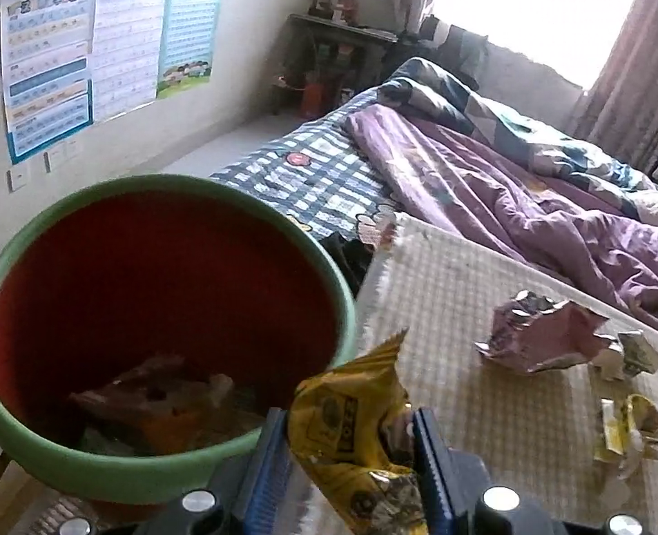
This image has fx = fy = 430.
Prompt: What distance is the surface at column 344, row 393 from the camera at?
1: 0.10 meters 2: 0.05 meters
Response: 1

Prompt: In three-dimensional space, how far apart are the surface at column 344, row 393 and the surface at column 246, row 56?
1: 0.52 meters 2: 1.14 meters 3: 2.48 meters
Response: 3

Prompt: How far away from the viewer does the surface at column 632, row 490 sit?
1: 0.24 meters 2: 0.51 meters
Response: 1

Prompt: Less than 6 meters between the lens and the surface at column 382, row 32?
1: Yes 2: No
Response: 1

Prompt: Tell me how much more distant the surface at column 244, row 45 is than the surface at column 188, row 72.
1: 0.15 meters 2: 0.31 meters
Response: 2

